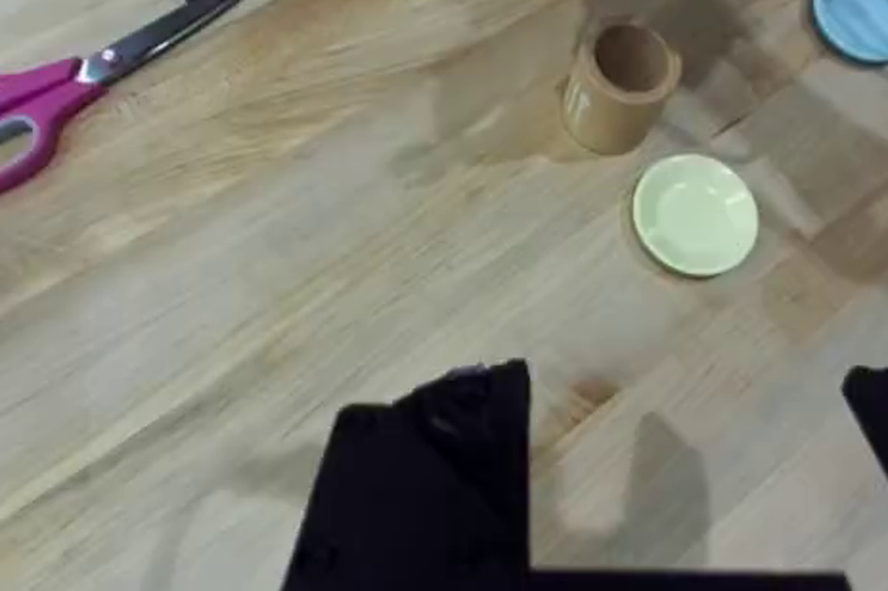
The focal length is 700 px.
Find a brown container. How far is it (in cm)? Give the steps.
Pixel: (624, 77)
Edges: (583, 145), (649, 29)
Size in pixels = √((649 - 583)² + (145 - 29)²) = 133 px
Real size ≈ 7.6 cm
Depth = focal length · real size / size in pixels = 700 · 7.6 / 133 = 40.0 cm
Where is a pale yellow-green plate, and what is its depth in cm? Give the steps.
Pixel: (693, 201)
Edges: (649, 170), (740, 260)
Size in pixels = √((740 - 649)² + (260 - 170)²) = 128 px
Real size ≈ 7.8 cm
Depth = focal length · real size / size in pixels = 700 · 7.8 / 128 = 42.7 cm
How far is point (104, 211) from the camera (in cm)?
37.9
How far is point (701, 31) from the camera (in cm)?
47.2
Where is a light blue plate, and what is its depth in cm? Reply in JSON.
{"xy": [867, 14], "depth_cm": 49.1}
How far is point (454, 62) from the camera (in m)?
0.437
